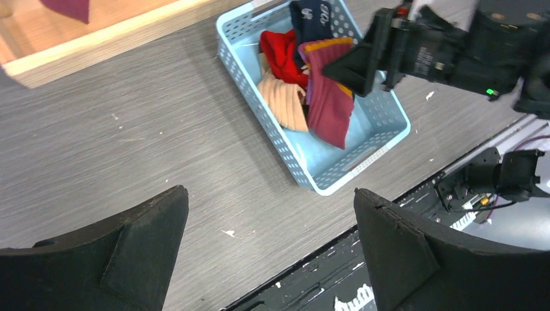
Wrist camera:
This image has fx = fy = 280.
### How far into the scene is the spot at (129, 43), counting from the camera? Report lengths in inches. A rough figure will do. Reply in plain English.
The depth of the spot at (129, 43) is 16 in.

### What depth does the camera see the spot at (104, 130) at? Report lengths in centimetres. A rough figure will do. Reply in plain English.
Along the camera's viewing axis, the spot at (104, 130) is 40 cm out.

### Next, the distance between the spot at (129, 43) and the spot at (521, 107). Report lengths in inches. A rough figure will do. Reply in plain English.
The 3D distance between the spot at (129, 43) and the spot at (521, 107) comes to 19 in.

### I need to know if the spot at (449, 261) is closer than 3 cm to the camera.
No.

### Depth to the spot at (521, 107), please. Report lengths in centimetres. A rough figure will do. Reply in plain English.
The estimated depth of the spot at (521, 107) from the camera is 27 cm.

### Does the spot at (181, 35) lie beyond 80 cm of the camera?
No.

